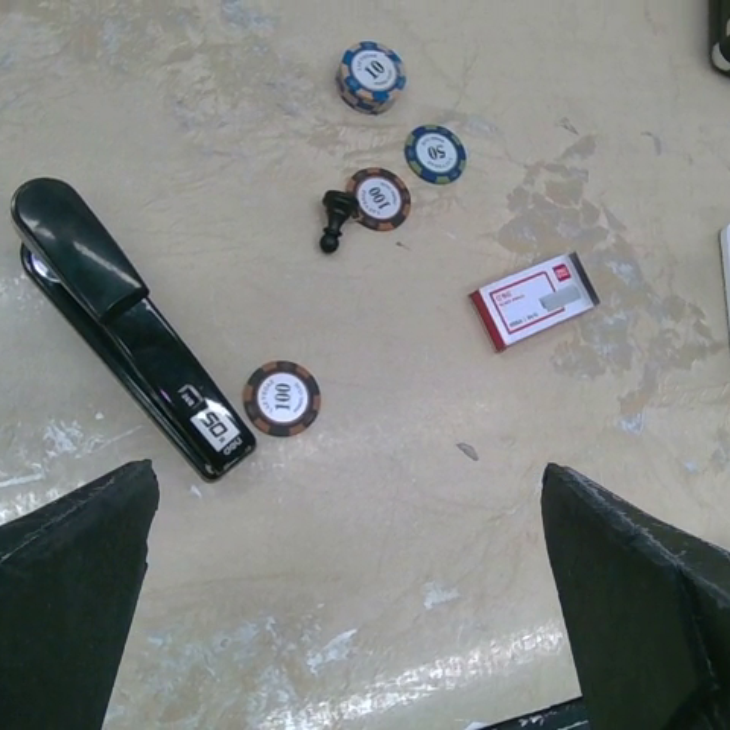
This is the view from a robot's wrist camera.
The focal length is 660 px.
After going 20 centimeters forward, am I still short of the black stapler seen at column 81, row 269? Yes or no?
No.

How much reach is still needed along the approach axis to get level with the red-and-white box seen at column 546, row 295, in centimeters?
21.0 centimeters.

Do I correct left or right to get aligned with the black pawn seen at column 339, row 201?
Left.

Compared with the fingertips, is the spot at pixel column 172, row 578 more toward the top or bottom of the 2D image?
Bottom.

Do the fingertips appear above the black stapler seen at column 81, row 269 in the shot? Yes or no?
No.

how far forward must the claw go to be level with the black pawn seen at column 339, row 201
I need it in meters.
0.230 meters.

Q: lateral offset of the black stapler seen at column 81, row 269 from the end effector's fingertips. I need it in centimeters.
Left 11.5 centimeters.

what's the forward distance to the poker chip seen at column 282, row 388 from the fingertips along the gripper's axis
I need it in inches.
5.5 inches.

